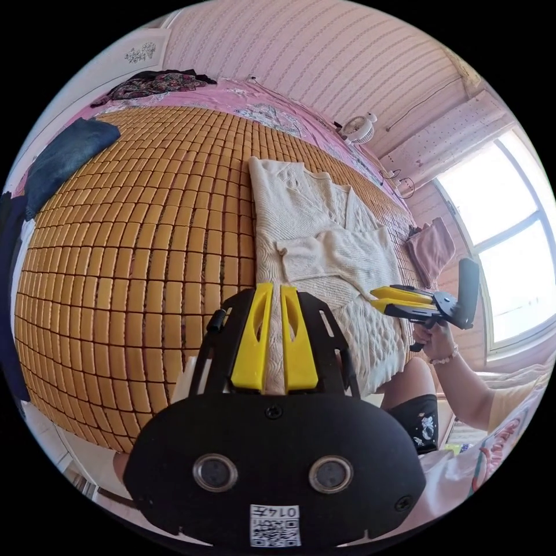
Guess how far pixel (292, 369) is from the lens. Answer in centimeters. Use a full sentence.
The z-distance from the camera to pixel (292, 369) is 6.5 cm.
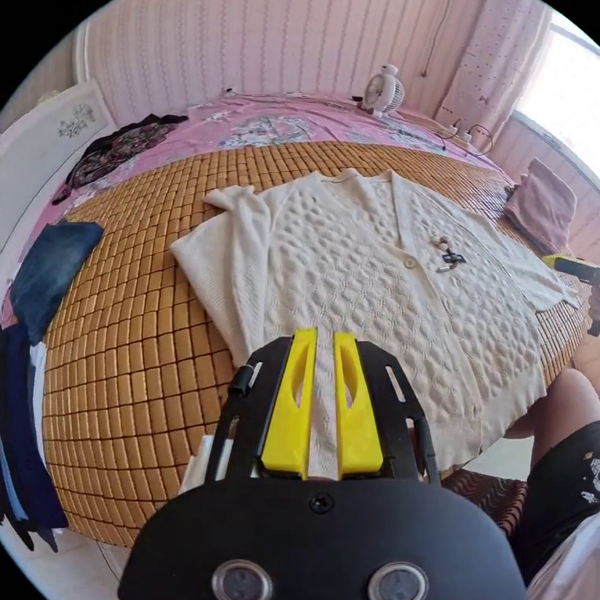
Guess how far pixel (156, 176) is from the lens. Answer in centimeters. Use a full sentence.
The z-distance from the camera to pixel (156, 176) is 46.2 cm.
